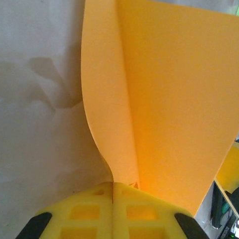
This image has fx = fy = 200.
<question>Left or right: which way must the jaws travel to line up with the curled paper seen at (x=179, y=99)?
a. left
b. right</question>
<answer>b</answer>
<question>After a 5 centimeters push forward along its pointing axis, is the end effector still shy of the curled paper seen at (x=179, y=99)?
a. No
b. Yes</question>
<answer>a</answer>
